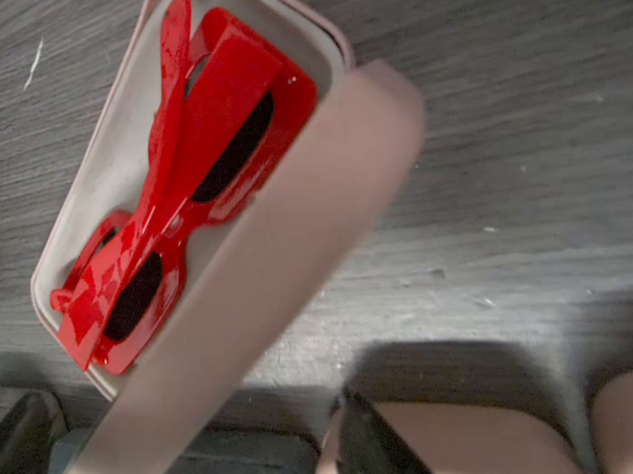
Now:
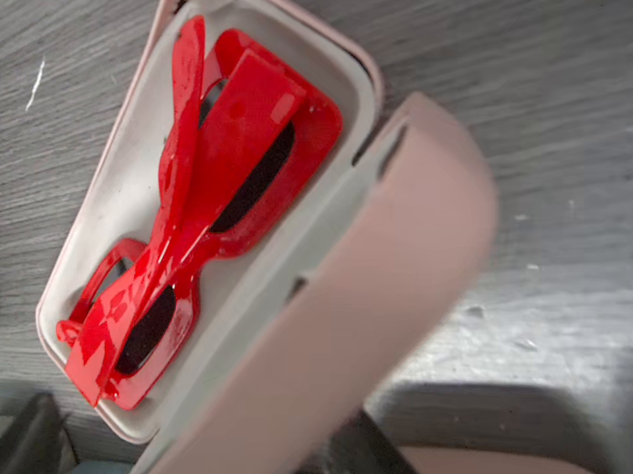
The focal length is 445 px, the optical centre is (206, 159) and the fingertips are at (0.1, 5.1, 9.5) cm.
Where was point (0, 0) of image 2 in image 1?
out of view
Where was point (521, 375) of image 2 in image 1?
[478, 331]
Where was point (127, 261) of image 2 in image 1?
[117, 232]
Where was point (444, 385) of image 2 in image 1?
[410, 344]
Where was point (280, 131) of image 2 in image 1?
[259, 102]
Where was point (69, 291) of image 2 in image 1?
[63, 262]
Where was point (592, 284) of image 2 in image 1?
[542, 244]
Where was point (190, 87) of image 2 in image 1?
[177, 62]
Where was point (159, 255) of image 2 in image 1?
[145, 222]
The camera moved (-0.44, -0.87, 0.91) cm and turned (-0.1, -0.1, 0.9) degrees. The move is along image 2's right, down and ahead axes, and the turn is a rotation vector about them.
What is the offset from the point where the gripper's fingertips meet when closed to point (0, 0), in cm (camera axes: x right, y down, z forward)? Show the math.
In image 1: out of view, so can't triangulate
Depth by eye ≈ 18.4 cm
Right of the camera ≈ -8.5 cm
Down from the camera ≈ -6.1 cm
From the fingertips = (right, down, depth) - fingertips = (-8.5, -6.1, 18.4) - (0.1, 5.1, 9.5) = (-8.6, -11.2, 8.9) cm
Between the fingers? no
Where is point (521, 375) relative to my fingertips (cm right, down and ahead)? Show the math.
In image 1: (478, 331)
Lens distortion: small
Corrected for the turn = (478, 331) rotated by (0.1, 0.1, -0.9) degrees = (482, 326)
Disparity in y = 326 - 375 = -49 px
Pixels from centre = 326 - 159 = 167 px
Depth = (focal length × move down - pixels from centre × move ahead) / disparity = (445 × (-0.87) - 167 × 0.91) / (-49) = (-387.15 - 151.97) / (-49) = -539.12 / (-49) = 11.0 cm
Right of the camera ≈ 7.8 cm
Down from the camera ≈ 5.0 cm
From the fingertips = (right, down, depth) - fingertips = (7.8, 5.0, 11.0) - (0.1, 5.1, 9.5) = (7.7, -0.1, 1.5) cm
Between the fingers? no
